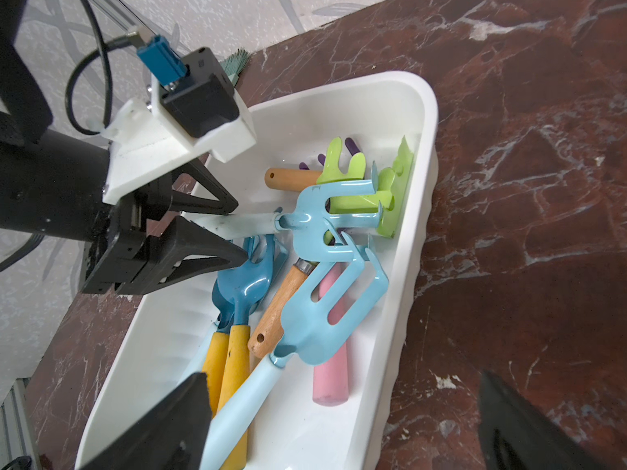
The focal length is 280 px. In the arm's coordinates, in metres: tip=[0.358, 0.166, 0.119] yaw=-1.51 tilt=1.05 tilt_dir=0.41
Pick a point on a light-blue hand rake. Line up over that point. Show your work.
Light-blue hand rake: pixel (321, 218)
Spot straight below the gripper: (387, 384)
Offset right in the picture ≈ -0.060 m
Offset up in the picture ≈ 0.113 m
Picture right, in the arm's axes = (cos(yaw), sin(yaw)) = (cos(-1.51), sin(-1.51)) = (0.061, -0.998)
Picture up, in the arm's axes = (-sin(yaw), cos(yaw)) = (0.998, 0.061)
Move = offset right × picture right + offset up × picture up = -0.060 × (0.061, -0.998) + 0.113 × (0.998, 0.061) = (0.109, 0.067) m
New position = tip + move = (0.358, 0.166) + (0.109, 0.067) = (0.467, 0.233) m
Distance to move = √(0.109² + 0.067²) = 0.128 m
Lined up before moving (within 0.02 m)? 0.128 ≥ 0.02, so no
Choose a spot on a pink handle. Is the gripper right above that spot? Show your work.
Pink handle: pixel (329, 363)
Spot straight below the gripper: (387, 384)
Offset right in the picture ≈ -0.061 m
Offset up in the picture ≈ 0.013 m
Picture right, in the arm's axes = (cos(yaw), sin(yaw)) = (cos(-1.51), sin(-1.51)) = (0.061, -0.998)
Picture up, in the arm's axes = (-sin(yaw), cos(yaw)) = (0.998, 0.061)
Move = offset right × picture right + offset up × picture up = -0.061 × (0.061, -0.998) + 0.013 × (0.998, 0.061) = (0.009, 0.062) m
New position = tip + move = (0.358, 0.166) + (0.009, 0.062) = (0.367, 0.228) m
Distance to move = √(0.009² + 0.062²) = 0.063 m
Lined up (within 0.02 m)? 0.063 ≥ 0.02, so no
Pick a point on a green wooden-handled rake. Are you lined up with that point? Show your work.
Green wooden-handled rake: pixel (356, 175)
Spot straight below the gripper: (387, 384)
Offset right in the picture ≈ -0.028 m
Offset up in the picture ≈ 0.143 m
Picture right, in the arm's axes = (cos(yaw), sin(yaw)) = (cos(-1.51), sin(-1.51)) = (0.061, -0.998)
Picture up, in the arm's axes = (-sin(yaw), cos(yaw)) = (0.998, 0.061)
Move = offset right × picture right + offset up × picture up = -0.028 × (0.061, -0.998) + 0.143 × (0.998, 0.061) = (0.141, 0.037) m
New position = tip + move = (0.358, 0.166) + (0.141, 0.037) = (0.499, 0.203) m
Distance to move = √(0.141² + 0.037²) = 0.146 m
Lined up (within 0.02 m)? 0.146 ≥ 0.02, so no
